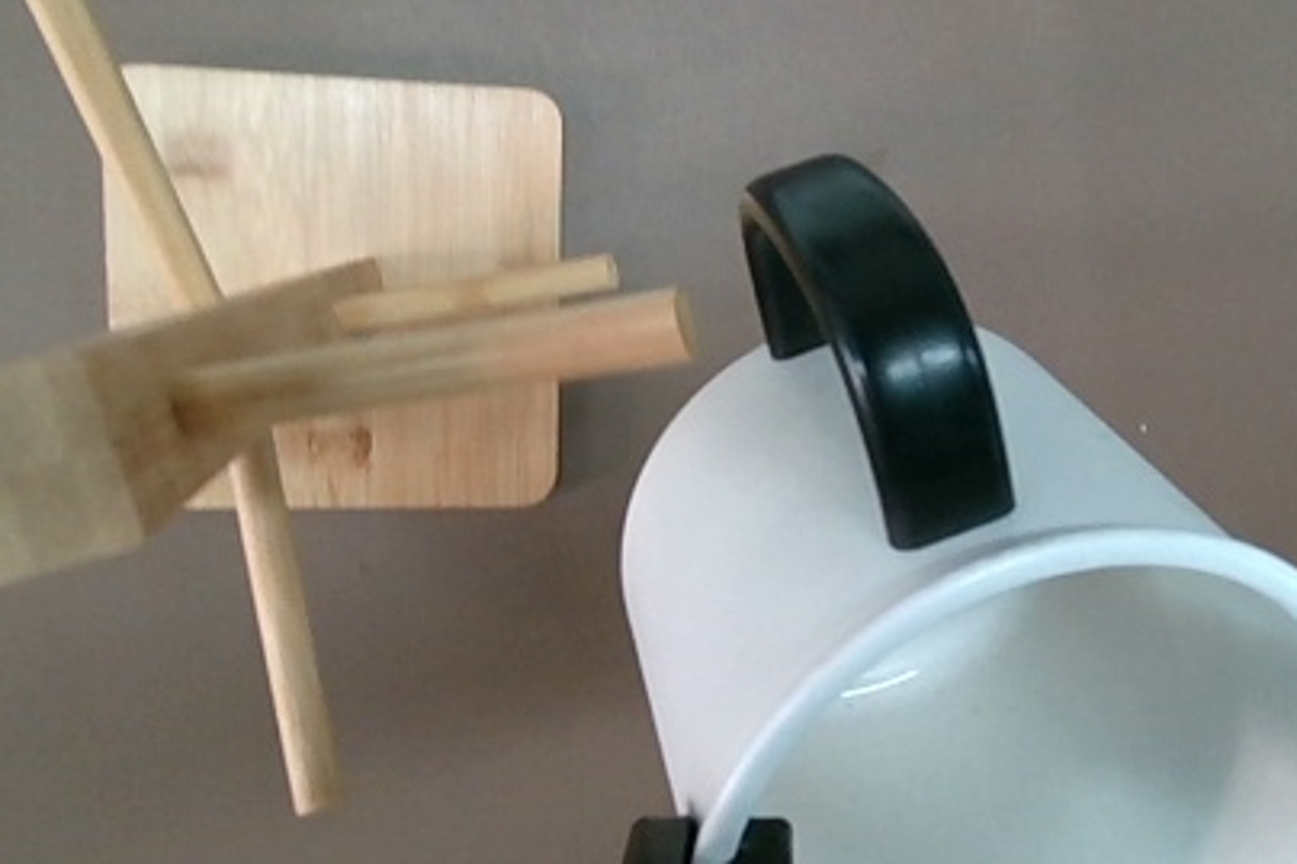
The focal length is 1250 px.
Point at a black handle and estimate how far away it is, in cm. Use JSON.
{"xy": [878, 345], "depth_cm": 13.7}
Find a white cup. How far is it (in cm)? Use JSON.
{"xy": [1038, 666], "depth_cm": 22.8}
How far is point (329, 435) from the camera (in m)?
0.473
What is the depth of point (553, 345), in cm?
16.9
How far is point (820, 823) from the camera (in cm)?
22.5
